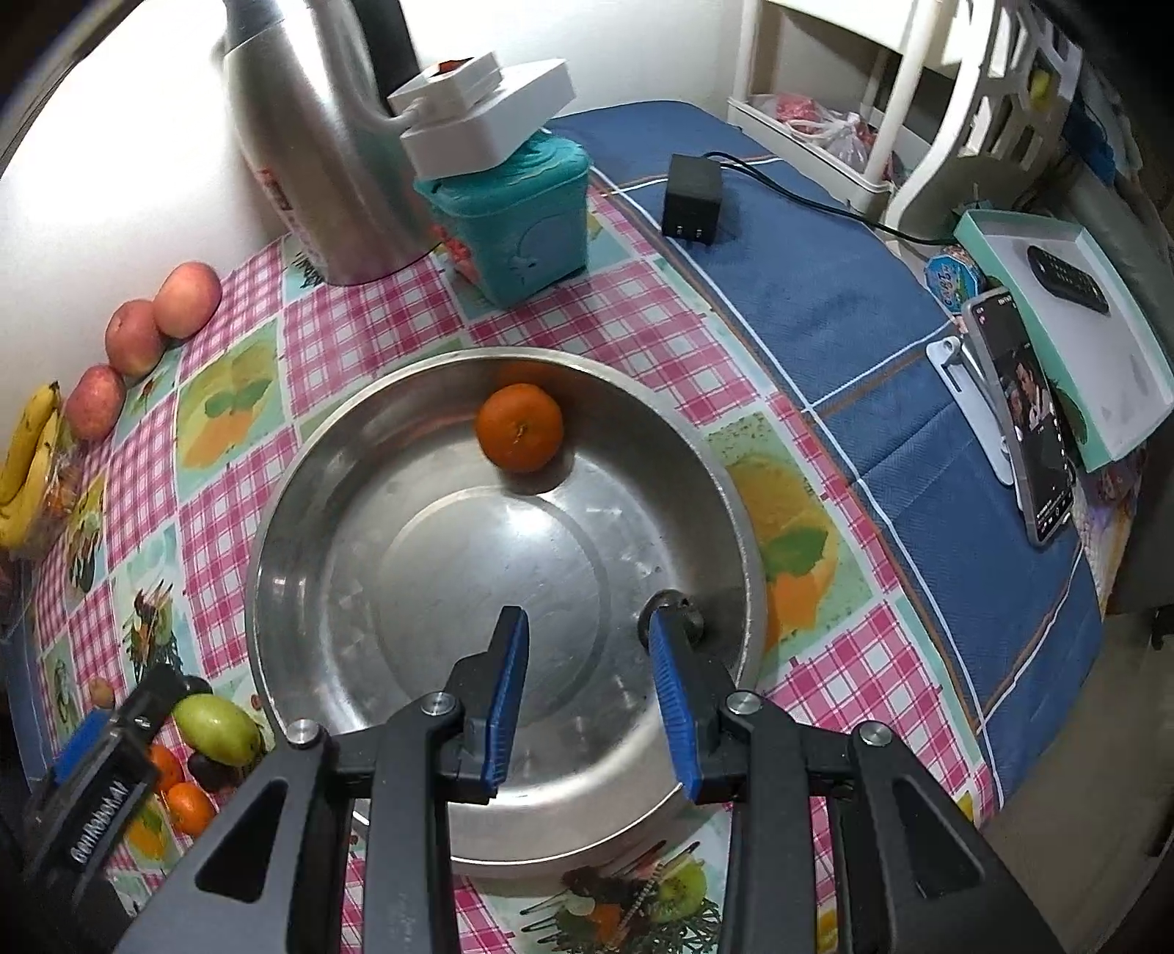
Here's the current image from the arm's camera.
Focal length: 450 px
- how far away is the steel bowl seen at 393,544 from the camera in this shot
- Relative to the camera, the steel bowl seen at 393,544 sits at a depth of 21.0 centimeters.
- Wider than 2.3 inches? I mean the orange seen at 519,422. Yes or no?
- no
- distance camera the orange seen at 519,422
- The estimated depth of the orange seen at 519,422 from the camera is 19.0 centimeters.
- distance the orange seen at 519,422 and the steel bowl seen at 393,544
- The straight-line distance between the orange seen at 519,422 and the steel bowl seen at 393,544 is 8.9 centimeters.
